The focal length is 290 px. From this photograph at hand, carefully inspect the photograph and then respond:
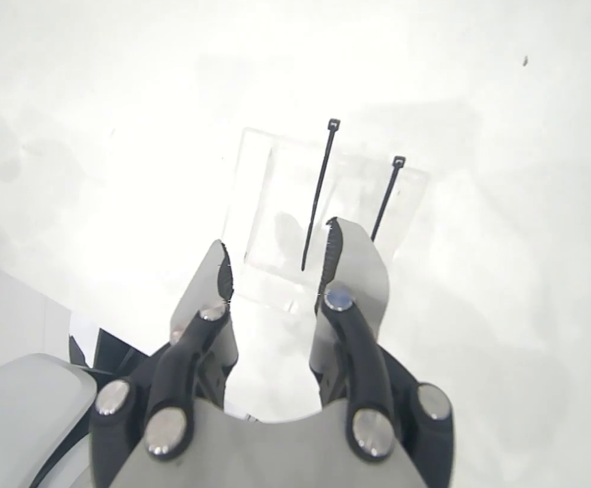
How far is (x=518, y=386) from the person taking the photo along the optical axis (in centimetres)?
17.0

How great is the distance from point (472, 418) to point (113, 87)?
339mm

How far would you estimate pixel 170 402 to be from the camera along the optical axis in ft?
0.210

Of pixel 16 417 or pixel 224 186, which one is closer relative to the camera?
pixel 224 186

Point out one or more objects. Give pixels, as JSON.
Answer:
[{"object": "shorter zip tie", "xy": [385, 199]}, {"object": "taller zip tie", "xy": [319, 191]}, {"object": "clear holder block", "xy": [260, 185]}]

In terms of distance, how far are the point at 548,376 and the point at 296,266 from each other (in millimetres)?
160

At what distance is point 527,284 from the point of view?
0.157 metres

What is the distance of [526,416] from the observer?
172mm

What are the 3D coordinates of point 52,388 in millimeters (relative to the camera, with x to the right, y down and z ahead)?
(-358, 213, 369)

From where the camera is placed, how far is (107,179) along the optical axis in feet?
0.685

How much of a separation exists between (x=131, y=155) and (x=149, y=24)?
0.287 ft

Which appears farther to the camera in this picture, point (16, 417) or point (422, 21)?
point (16, 417)

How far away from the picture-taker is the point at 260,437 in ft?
0.217

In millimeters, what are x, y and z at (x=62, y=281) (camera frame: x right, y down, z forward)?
(-226, 37, 246)

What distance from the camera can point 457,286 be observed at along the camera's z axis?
0.547ft

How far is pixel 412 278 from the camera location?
172mm

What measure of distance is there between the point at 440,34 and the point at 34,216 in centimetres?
34.2

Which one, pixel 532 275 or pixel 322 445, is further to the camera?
pixel 532 275
